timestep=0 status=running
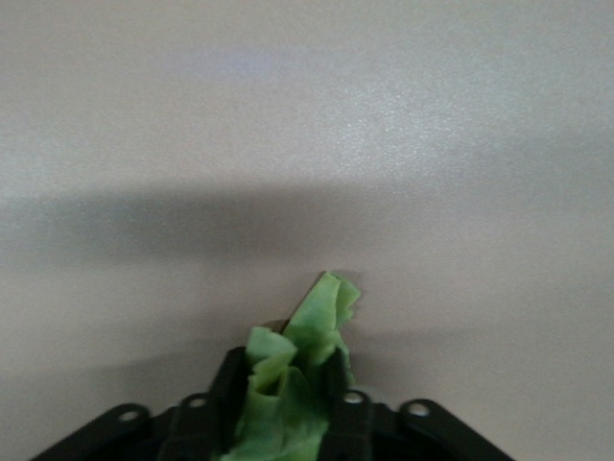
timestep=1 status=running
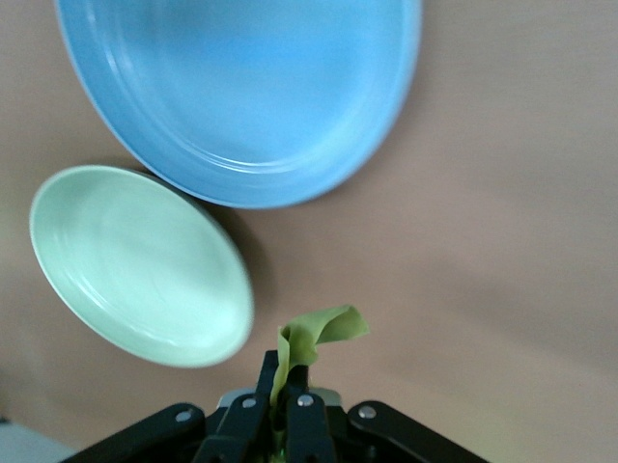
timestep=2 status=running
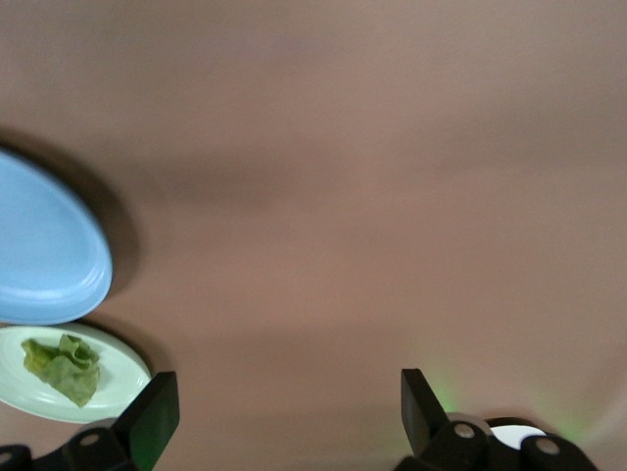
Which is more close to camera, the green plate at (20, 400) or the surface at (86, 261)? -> the surface at (86, 261)
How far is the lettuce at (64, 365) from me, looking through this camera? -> 43.4 cm
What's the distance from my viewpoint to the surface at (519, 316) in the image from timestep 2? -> 43.0 cm
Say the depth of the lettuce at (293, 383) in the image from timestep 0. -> 13.2 cm
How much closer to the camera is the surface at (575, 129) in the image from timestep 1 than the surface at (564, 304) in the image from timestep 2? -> 21.8 cm
